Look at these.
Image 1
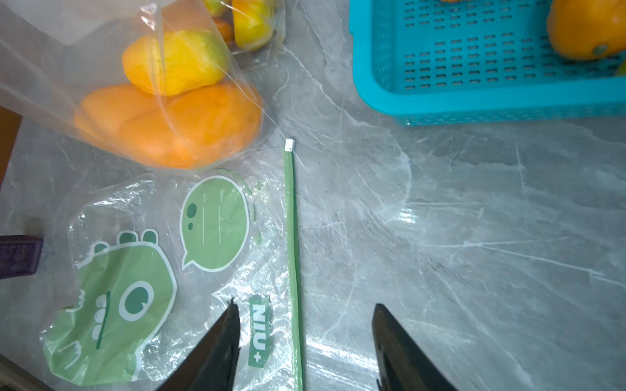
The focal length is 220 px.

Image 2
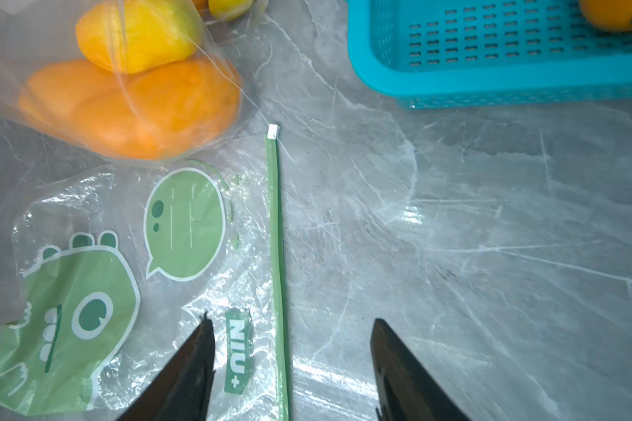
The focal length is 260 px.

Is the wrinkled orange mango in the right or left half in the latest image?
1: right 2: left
2: left
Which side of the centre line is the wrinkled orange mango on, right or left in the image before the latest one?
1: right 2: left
2: left
